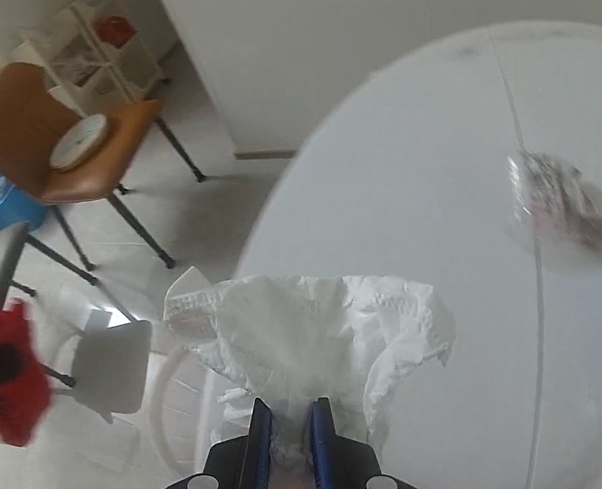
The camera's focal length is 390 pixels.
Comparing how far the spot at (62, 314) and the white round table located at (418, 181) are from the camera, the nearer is the white round table located at (418, 181).
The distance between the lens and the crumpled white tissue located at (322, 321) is 13 centimeters.
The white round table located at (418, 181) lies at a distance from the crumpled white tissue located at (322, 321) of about 26 centimeters.
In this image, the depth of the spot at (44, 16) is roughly 149 centimeters.
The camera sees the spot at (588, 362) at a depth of 22 centimeters.
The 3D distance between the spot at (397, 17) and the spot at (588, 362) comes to 104 centimeters.
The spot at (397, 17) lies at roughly 96 centimeters from the camera.
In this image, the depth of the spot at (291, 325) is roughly 14 centimeters.
